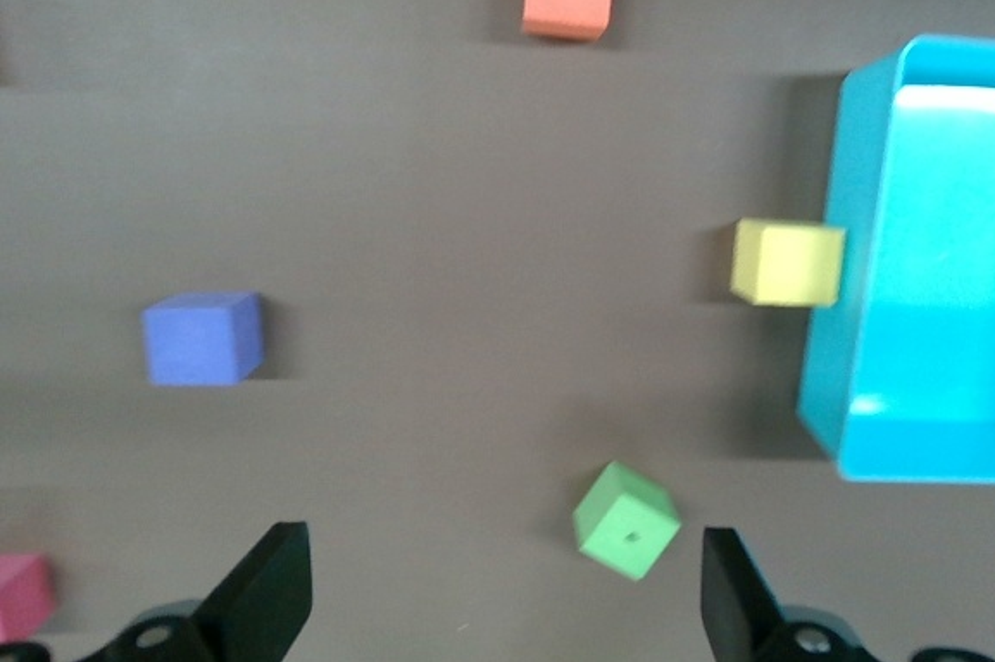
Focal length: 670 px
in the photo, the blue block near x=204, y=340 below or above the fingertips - above
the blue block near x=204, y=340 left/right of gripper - left
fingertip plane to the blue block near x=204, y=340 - 0.337 m
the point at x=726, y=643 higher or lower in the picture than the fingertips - lower
